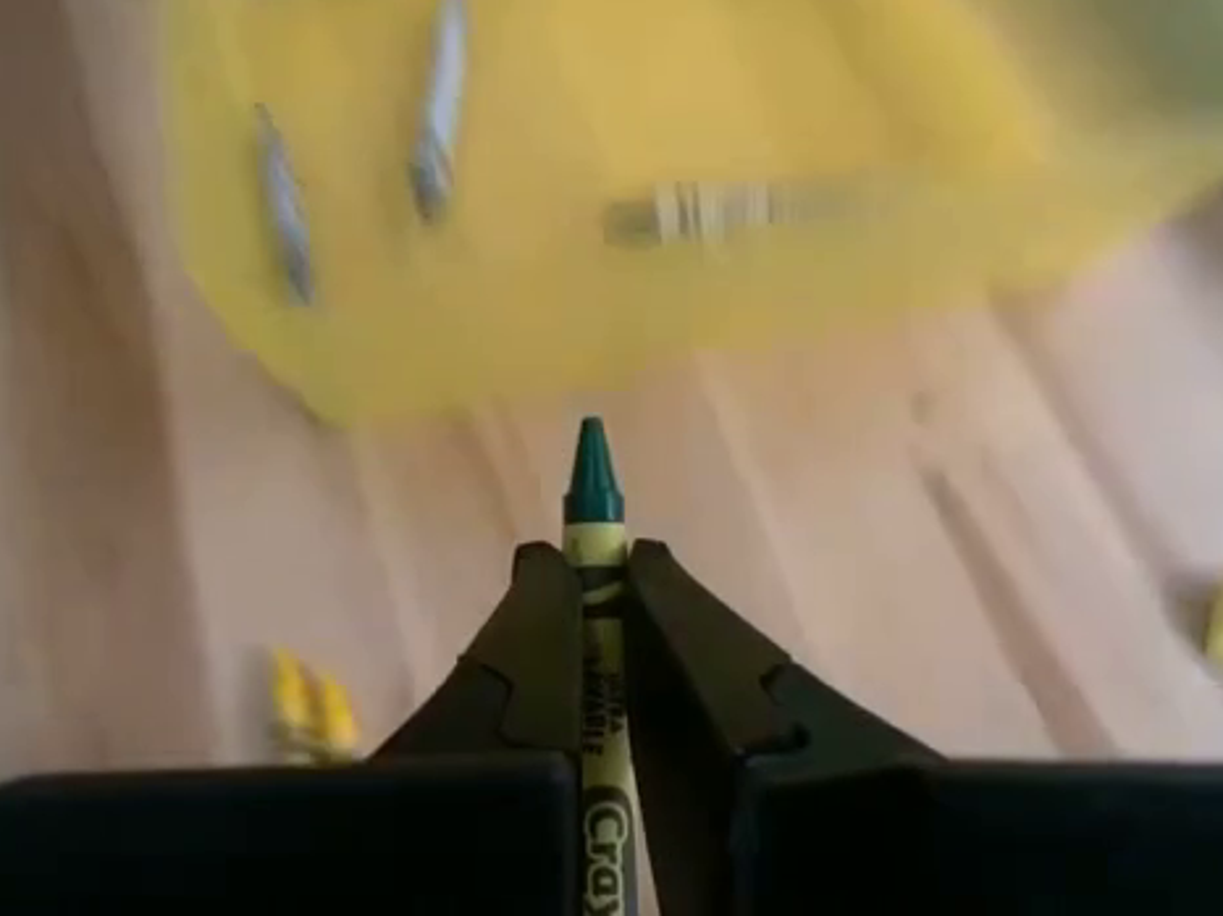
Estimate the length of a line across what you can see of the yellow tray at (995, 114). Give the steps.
True size ≈ 26.4 cm
Edge pixels: (177, 196), (1195, 196)
Apparent size = 1195 - 177 = 1018 px
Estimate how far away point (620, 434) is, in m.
0.216
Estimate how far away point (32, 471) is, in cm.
20.5
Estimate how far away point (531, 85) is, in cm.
26.3
